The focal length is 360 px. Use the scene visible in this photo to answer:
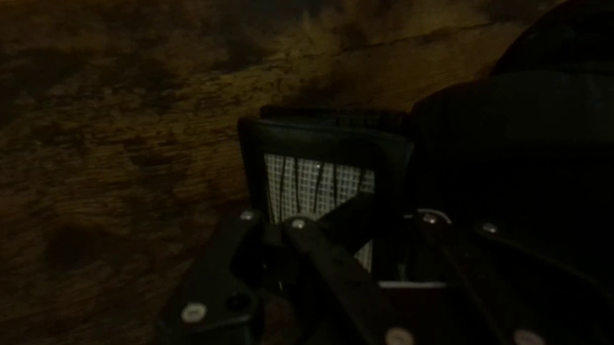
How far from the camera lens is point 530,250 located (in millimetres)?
108

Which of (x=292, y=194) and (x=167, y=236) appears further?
(x=167, y=236)

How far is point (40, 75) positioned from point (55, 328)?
14.2cm

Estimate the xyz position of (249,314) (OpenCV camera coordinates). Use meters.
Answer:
(-0.013, 0.033, 0.085)

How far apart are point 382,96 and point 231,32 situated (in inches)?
4.21

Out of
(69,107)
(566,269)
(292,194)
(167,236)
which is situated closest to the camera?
(566,269)

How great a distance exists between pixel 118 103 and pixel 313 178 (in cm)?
12.0

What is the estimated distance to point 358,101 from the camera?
9.59 inches

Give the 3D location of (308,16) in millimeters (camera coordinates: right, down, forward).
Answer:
(1, -96, 224)

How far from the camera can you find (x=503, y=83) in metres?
0.199

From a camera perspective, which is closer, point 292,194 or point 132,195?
point 292,194

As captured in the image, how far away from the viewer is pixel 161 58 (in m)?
0.203

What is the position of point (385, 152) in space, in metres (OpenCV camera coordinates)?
(0.032, -0.008, 0.147)

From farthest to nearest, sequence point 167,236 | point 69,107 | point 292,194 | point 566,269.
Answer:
point 167,236
point 69,107
point 292,194
point 566,269

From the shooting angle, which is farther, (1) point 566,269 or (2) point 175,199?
(2) point 175,199

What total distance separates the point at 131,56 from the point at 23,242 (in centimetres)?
11.7

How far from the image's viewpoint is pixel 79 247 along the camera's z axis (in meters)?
0.206

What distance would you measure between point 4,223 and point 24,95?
0.224 feet

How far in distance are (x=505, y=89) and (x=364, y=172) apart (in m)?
0.105

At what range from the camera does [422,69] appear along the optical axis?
254 millimetres

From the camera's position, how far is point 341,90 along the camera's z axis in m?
0.238

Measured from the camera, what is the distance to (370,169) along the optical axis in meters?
0.152

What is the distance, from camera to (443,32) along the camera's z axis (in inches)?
10.05
